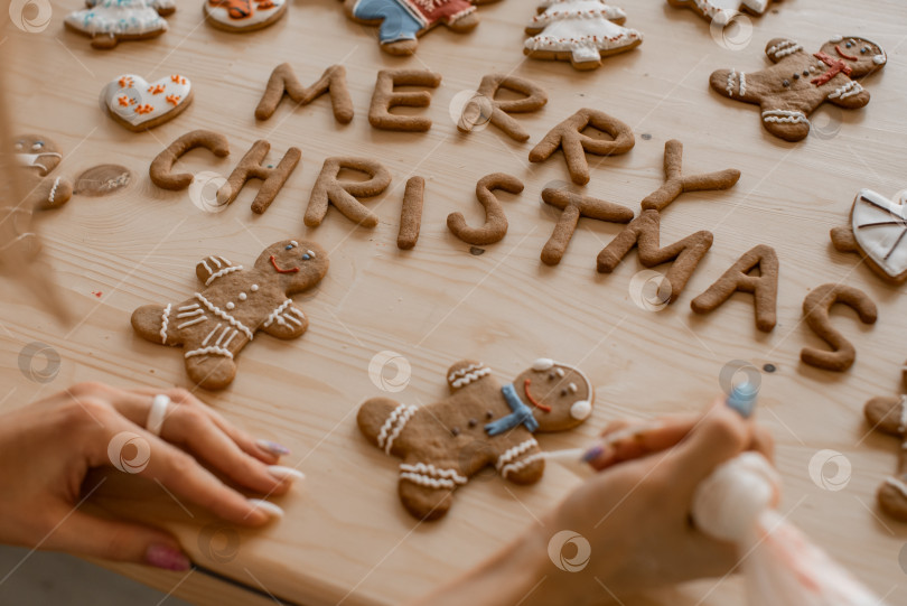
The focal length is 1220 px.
The gingerbread man cookie at (475,430) has a depth from the camera of 0.660 metres.
Relative to the camera, pixel (507,95) is deeper than pixel (323,307) by 0.128 metres.
Taking depth into account, the heart-shaped cookie at (146,100) and the gingerbread man cookie at (475,430) are 0.348 metres apart.
Measured from the camera, the heart-shaped cookie at (146,100) is 0.830 metres away.
Relative to the camera, pixel (519,102) sits at a depth of 0.827 metres.
